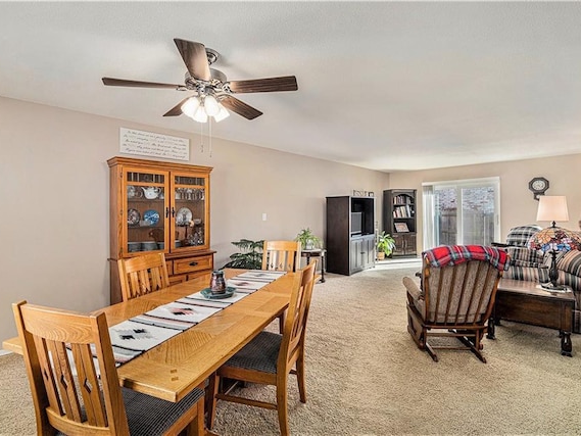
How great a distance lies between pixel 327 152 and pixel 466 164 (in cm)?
353

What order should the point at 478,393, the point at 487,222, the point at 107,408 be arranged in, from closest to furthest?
the point at 107,408, the point at 478,393, the point at 487,222

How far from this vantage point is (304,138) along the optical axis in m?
4.41

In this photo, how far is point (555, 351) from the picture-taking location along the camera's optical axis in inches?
108

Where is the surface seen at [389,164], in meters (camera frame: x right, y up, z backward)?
(2.17, 1.17, -6.88)

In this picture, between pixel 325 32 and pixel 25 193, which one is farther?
pixel 25 193

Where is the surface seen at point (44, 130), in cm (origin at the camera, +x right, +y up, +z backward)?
(-236, 84, -285)

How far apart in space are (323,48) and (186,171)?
2.12m

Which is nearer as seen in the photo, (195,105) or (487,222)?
(195,105)

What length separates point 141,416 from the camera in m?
1.14

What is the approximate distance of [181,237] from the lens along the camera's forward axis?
140 inches

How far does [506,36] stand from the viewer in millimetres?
1907

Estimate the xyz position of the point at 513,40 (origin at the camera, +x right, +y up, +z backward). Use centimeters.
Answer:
(137, 110, -196)

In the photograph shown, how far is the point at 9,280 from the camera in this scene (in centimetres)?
268

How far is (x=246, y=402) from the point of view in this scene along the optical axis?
167 cm

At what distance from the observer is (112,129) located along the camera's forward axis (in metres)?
3.30

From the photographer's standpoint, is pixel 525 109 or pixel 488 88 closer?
pixel 488 88

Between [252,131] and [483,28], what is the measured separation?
2724 millimetres

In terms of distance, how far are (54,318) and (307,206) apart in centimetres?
507

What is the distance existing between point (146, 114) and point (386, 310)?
142 inches

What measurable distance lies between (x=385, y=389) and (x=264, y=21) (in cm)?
246

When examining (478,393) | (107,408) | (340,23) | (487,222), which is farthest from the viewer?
(487,222)

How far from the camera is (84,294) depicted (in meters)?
3.11
